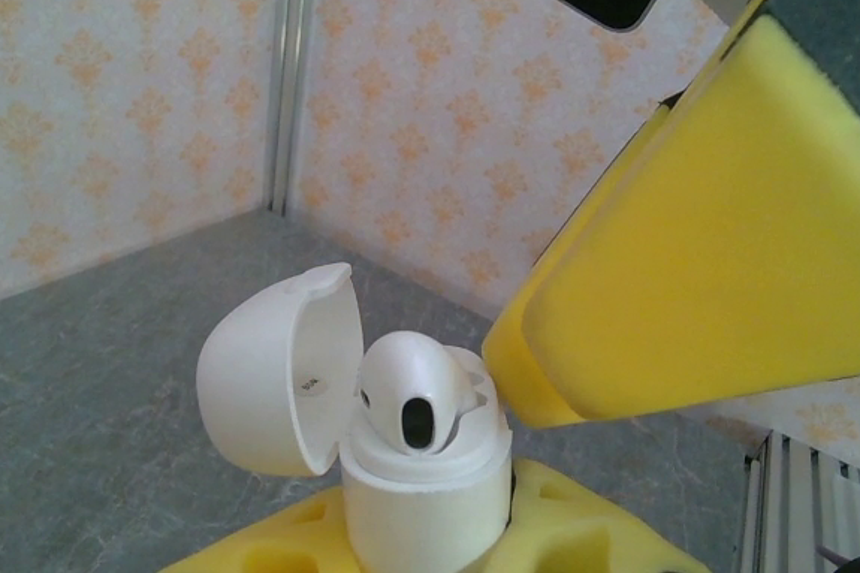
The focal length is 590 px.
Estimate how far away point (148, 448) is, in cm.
47.4
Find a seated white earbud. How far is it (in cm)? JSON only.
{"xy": [416, 386], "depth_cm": 6.3}
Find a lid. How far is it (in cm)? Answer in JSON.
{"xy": [277, 374], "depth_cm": 6.3}
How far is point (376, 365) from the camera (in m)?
0.068
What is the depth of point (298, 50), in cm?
78.0
